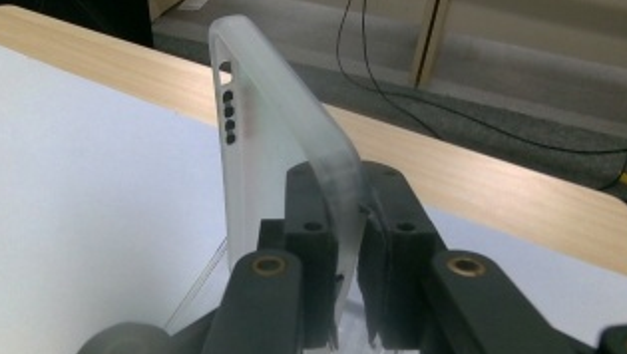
**Is the spot at pixel (608, 313) out past 0.1 metres from the camera?**
Yep

**camera to the spot at pixel (164, 4) distance pls
(Unit: metres) Leave out the unit.**
1.91

**What distance separates the spot at pixel (94, 52) from the camera (metres)? Leave out the unit.**
0.51

**If I'm looking through this camera, how far away is the spot at pixel (518, 207) (metres)? Leave out the unit.**
0.37

**the depth at the spot at pixel (532, 144) (metres)? Leave out the unit.**
1.47

**How far back from the lens is the spot at pixel (351, 82) (metres)? Leave out the unit.**
1.66

